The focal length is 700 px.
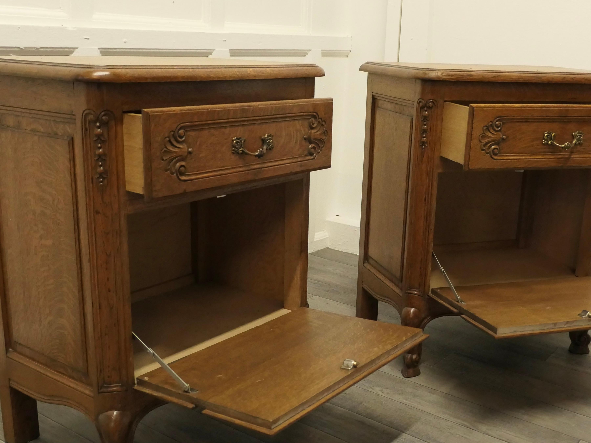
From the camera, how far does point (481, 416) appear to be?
5.65 feet

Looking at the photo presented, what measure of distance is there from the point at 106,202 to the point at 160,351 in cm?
41

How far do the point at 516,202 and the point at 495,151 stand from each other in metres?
0.70

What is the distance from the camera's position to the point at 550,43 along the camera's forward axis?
2506 mm

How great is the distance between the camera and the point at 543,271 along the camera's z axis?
81.9 inches

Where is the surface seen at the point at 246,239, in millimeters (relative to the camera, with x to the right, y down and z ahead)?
(-124, 46, 1804)

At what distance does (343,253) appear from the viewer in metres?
3.12

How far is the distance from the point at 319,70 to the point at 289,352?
2.07 ft

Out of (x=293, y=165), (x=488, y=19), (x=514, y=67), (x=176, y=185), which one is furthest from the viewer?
(x=488, y=19)

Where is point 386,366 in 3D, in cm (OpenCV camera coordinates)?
(27, 42, 203)

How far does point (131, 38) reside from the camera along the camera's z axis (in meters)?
2.15

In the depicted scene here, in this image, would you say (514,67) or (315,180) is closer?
(514,67)

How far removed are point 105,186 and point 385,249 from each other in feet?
3.25

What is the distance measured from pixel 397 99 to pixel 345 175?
1243 mm

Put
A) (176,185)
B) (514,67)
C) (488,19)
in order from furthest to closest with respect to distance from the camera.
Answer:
(488,19) → (514,67) → (176,185)

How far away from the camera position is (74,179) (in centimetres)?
127

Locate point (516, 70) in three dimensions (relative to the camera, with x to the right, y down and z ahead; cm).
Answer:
(57, -39, 181)

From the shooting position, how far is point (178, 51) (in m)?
2.30

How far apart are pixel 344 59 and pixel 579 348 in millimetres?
1576

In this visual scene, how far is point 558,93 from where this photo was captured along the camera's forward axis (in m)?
1.80

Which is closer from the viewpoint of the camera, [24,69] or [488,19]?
[24,69]

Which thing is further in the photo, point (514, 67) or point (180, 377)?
point (514, 67)

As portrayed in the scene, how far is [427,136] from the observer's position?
1.78m
